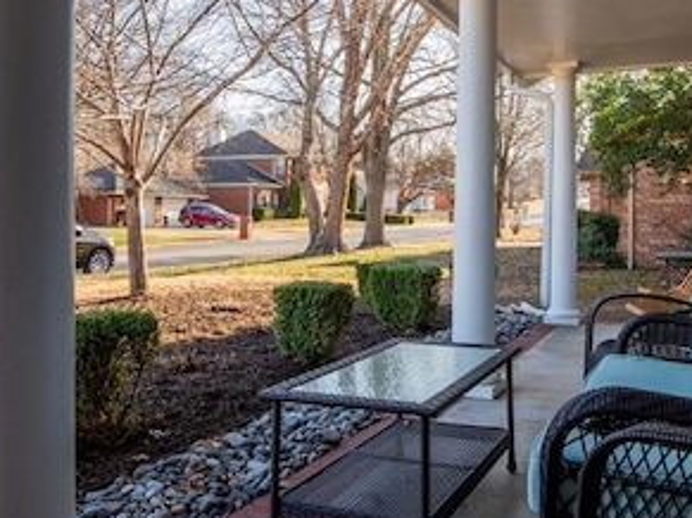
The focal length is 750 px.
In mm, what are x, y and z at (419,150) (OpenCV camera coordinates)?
(2283, -3297, 22361)

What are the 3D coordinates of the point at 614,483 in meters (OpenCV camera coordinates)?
(0.64, 0.53, 1.75)

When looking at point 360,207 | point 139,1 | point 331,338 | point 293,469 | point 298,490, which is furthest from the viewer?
point 360,207

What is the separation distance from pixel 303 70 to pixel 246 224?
14255 mm

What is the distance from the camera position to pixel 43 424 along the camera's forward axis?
5.03ft

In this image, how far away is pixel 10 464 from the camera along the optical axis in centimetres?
149

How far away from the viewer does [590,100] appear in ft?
38.8

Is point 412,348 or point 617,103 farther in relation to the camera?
point 617,103

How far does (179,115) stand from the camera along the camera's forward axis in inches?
334

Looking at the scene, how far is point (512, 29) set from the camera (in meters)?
6.30

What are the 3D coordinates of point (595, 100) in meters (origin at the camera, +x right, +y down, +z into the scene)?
(4.03, -2.54, 11.61)

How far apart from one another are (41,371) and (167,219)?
122 ft

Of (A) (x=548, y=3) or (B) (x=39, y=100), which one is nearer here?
(B) (x=39, y=100)

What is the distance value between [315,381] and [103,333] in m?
1.30

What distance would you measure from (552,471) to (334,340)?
359 cm

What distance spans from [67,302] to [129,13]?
21.6 feet

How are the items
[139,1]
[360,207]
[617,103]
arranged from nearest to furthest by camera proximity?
1. [139,1]
2. [617,103]
3. [360,207]

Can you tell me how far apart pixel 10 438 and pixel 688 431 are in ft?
4.61

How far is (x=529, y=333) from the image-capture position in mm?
6716

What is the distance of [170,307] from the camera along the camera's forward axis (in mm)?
7894

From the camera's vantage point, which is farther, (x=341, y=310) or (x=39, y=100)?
(x=341, y=310)

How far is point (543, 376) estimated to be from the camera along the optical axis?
16.4 ft

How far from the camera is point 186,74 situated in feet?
26.6
